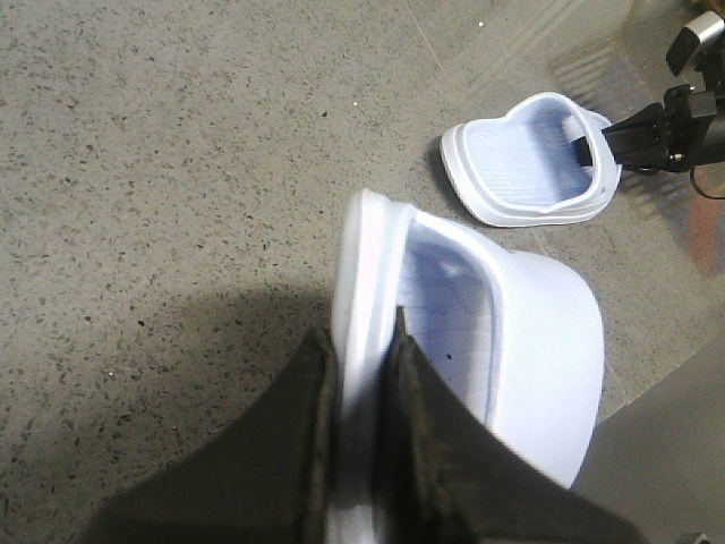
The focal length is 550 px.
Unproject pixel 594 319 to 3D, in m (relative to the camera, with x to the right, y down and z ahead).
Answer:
(0.078, 0.025, 0.190)

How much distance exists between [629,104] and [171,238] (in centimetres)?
65.2

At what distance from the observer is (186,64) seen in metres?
0.308

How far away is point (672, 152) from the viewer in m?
0.481

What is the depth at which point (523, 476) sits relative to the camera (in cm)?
6.9

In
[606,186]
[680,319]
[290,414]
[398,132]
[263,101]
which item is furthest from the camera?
[680,319]

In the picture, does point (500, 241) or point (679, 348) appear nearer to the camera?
point (500, 241)

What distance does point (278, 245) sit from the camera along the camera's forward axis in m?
0.282

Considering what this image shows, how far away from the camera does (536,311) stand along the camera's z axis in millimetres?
165

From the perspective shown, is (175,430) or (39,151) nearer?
(175,430)

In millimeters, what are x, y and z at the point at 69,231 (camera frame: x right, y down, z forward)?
(-119, -6, 226)

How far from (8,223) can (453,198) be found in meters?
0.269

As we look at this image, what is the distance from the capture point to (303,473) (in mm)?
66

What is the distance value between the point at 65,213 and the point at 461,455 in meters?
0.210

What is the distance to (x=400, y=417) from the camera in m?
0.093

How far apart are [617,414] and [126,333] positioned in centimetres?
32.6

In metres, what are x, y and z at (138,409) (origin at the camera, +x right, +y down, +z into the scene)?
(-0.084, 0.061, 0.209)

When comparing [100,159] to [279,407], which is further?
[100,159]

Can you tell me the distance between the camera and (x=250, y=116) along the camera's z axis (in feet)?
1.040

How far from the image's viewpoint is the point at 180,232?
9.99 inches

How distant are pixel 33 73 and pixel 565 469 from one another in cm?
26.9

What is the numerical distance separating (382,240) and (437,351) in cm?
6.8

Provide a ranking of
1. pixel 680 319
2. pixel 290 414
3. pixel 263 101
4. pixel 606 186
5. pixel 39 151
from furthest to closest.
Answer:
pixel 680 319, pixel 606 186, pixel 263 101, pixel 39 151, pixel 290 414
